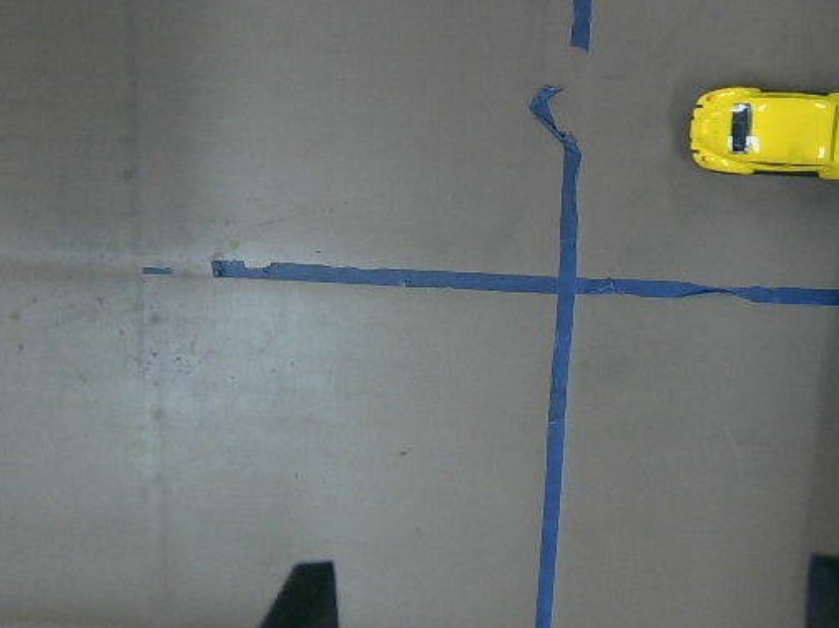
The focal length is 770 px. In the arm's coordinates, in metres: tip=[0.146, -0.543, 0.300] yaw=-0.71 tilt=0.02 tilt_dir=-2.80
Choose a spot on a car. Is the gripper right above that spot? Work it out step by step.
Car: at (748, 130)
Going straight down, the gripper lands at: (537, 337)
Error right in the picture ≈ 0.117 m
Error up in the picture ≈ 0.117 m
Picture right, in the arm's axes = (cos(yaw), sin(yaw)) = (cos(-0.71), sin(-0.71)) = (0.758, -0.652)
Picture up, in the arm's axes = (-sin(yaw), cos(yaw)) = (0.652, 0.758)
Move = error right · picture right + error up · picture up = 0.117 · (0.758, -0.652) + 0.117 · (0.652, 0.758) = (0.165, 0.012) m
Target = tip + move = (0.146, -0.543) + (0.165, 0.012) = (0.311, -0.531) m
Distance to move = √(0.165² + 0.012²) = 0.165 m
Lined up (within 0.02 m)? 0.165 ≥ 0.02, so no
